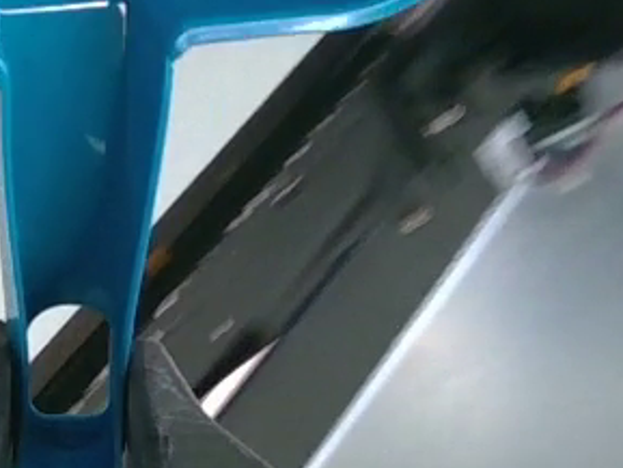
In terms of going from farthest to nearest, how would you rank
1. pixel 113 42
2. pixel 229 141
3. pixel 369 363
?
1. pixel 369 363
2. pixel 229 141
3. pixel 113 42

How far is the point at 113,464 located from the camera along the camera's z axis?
134 millimetres

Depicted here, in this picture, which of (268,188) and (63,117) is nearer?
(63,117)

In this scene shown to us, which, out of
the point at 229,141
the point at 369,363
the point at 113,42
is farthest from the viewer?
the point at 369,363

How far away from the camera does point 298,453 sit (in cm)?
45.7

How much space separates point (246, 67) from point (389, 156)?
9.8 centimetres

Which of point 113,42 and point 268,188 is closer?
point 113,42

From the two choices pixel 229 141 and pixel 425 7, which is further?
pixel 425 7

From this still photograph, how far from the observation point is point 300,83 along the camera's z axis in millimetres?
456

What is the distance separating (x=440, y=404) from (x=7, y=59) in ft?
1.490

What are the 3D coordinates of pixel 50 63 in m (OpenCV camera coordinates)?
(-0.030, -0.020, 0.104)

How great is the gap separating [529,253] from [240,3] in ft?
1.600

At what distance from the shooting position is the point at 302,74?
0.457m

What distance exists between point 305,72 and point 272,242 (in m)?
0.085

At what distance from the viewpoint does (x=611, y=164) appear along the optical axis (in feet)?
2.062

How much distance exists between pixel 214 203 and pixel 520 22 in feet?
0.648

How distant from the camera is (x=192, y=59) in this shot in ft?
1.340

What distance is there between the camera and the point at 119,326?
123mm

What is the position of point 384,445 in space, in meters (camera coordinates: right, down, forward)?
(0.035, 0.110, 0.500)

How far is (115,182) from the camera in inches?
4.48

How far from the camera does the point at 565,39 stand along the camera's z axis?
1.647ft

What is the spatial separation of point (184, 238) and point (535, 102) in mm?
248

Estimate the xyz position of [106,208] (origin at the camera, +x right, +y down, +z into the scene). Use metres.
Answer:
(-0.026, -0.003, 0.116)
